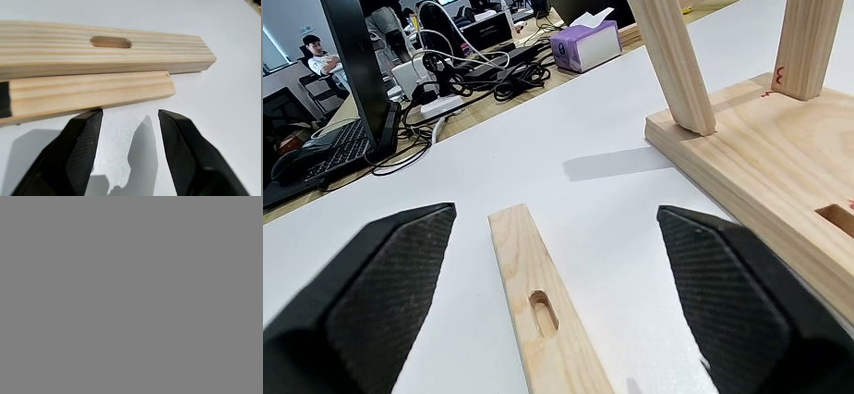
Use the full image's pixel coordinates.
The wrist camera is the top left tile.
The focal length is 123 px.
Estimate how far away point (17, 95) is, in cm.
8.0
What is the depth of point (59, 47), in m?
0.089
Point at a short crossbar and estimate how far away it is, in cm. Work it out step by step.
Position in the image: (90, 92)
Edges: (10, 102), (169, 74)
Span in pixels = sqrt((169 - 10)^2 + (102 - 74)^2) = 161 px
Real span ≈ 13.3 cm
Distance from the camera = focal length * real span / span in pixels = 123 * 13.3 / 161 = 10.2 cm
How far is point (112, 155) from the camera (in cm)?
9.8
